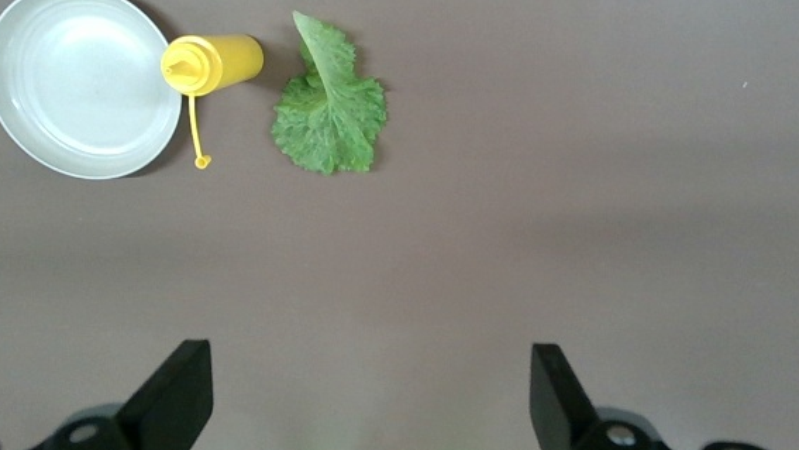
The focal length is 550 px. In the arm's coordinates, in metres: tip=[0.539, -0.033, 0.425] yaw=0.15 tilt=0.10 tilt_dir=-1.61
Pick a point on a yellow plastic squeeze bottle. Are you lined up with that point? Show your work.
Yellow plastic squeeze bottle: at (200, 64)
Spot straight below the gripper: (404, 129)
Error right in the picture ≈ -0.153 m
Error up in the picture ≈ 0.078 m
Picture right, in the arm's axes = (cos(yaw), sin(yaw)) = (cos(0.15), sin(0.15)) = (0.989, 0.149)
Picture up, in the arm's axes = (-sin(yaw), cos(yaw)) = (-0.149, 0.989)
Move = error right × picture right + error up × picture up = -0.153 × (0.989, 0.149) + 0.078 × (-0.149, 0.989) = (-0.163, 0.054) m
New position = tip + move = (0.539, -0.033) + (-0.163, 0.054) = (0.376, 0.021) m
Length of the move = √((-0.163)² + 0.054²) = 0.172 m
Lined up (within 0.02 m)? 0.172 ≥ 0.02, so no
